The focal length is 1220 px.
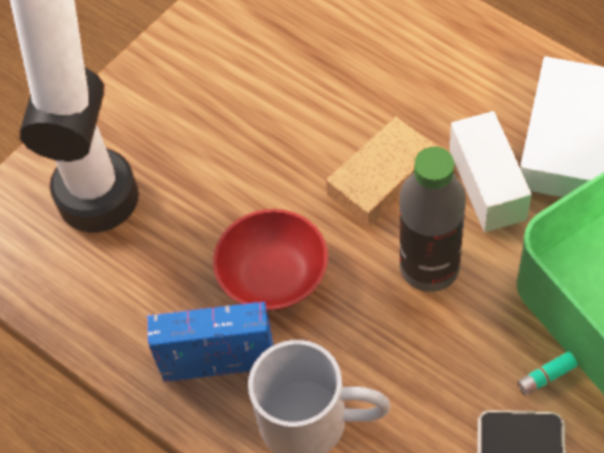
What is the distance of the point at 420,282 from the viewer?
1016 millimetres

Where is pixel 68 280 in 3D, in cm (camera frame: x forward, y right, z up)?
(105.9, -19.7, -4.6)

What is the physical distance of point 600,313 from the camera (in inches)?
39.47

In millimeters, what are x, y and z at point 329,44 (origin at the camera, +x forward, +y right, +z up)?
(1169, 26, 174)

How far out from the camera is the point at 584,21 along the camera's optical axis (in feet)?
7.49

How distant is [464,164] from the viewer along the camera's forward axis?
1054 mm

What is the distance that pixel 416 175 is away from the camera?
90.8 cm

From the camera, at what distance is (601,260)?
102.8 cm

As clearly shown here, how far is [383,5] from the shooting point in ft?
3.90

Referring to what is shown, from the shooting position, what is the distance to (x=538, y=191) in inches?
42.01

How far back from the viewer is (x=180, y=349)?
955 millimetres
